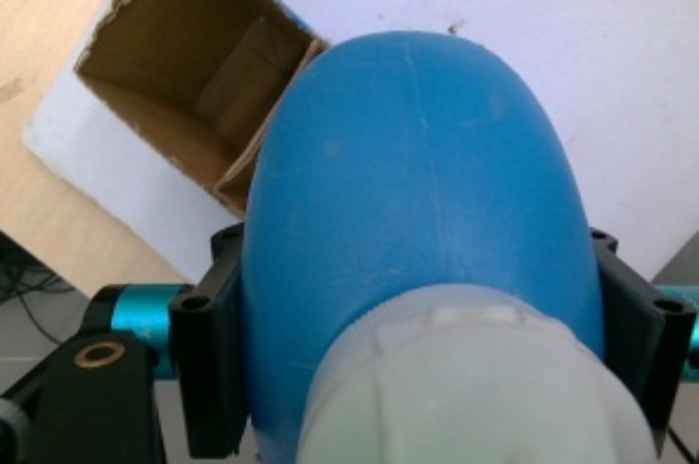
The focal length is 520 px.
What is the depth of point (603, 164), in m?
0.415
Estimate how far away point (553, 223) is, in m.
0.085
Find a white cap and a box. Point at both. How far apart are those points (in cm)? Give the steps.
White cap: pixel (475, 429), depth ~ 5.2 cm
Box: pixel (197, 53), depth ~ 38.1 cm
Gap in the image plane ~ 21.0 cm
Depth gap = 38.1 - 5.2 = 32.9 cm
Distance = sqrt(gap in the image plane**2 + depth gap**2) = sqrt(21.0**2 + 32.9**2) = 39.0 cm
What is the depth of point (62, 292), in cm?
125.6
